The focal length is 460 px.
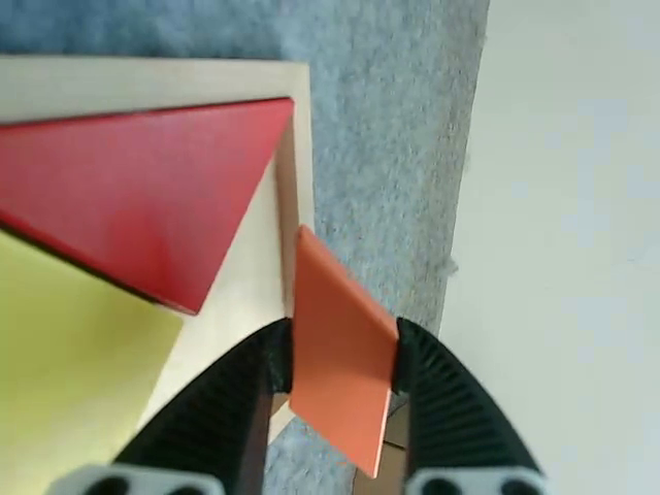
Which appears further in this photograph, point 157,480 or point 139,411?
point 139,411

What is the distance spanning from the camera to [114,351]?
0.323ft

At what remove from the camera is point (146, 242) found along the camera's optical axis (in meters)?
0.099

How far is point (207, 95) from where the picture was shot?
110 millimetres

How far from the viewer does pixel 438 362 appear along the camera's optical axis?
10.3 cm

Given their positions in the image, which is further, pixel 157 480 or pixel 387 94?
pixel 387 94

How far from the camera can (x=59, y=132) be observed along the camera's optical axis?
0.259 ft

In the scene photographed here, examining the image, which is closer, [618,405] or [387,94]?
[387,94]

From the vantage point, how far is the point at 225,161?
0.382 feet

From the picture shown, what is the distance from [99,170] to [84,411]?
49 millimetres

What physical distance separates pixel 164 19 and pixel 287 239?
75mm

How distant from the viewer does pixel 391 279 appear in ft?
0.907

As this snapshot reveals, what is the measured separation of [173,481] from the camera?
0.071 m

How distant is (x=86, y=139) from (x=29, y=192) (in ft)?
0.045

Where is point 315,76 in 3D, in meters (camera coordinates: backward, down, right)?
(-0.165, -0.061, -0.010)

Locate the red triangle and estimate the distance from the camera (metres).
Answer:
[145, 186], 0.096 metres

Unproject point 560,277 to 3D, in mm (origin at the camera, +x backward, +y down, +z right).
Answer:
(-362, 23, 169)

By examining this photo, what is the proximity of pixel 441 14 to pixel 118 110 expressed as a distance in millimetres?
245
